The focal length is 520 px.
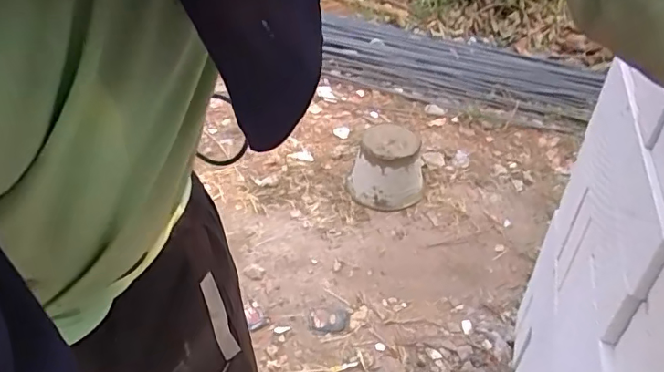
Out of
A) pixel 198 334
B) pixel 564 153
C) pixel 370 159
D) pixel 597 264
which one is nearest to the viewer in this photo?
pixel 198 334

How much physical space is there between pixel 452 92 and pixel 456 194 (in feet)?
1.99

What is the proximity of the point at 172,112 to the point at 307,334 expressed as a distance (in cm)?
114.0

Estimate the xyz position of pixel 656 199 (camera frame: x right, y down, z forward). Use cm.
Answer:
(38.6, 1.6, 60.0)

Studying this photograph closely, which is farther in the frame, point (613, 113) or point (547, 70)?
point (547, 70)

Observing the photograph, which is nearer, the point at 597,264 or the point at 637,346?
the point at 637,346

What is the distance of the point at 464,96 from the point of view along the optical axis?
2.14m

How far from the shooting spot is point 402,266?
5.137ft

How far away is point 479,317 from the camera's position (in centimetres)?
142.3

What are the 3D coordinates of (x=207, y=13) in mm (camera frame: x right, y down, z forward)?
(-49, -69, 216)

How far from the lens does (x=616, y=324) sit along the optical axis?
642 millimetres

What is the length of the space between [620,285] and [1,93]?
2.236 feet

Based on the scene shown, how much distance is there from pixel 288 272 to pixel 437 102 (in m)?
1.04

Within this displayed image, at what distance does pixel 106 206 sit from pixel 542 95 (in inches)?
81.95

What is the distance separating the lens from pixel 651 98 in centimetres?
68.8

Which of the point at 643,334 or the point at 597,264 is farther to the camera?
the point at 597,264

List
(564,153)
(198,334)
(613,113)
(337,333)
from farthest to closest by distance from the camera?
(564,153)
(337,333)
(613,113)
(198,334)

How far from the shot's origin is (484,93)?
7.027ft

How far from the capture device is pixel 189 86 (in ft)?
1.05

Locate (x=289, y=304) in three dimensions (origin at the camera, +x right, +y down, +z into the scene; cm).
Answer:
(-11.4, 33.2, 144.3)

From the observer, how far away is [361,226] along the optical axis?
5.402ft

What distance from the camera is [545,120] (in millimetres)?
1988

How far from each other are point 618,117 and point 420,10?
73.78 inches
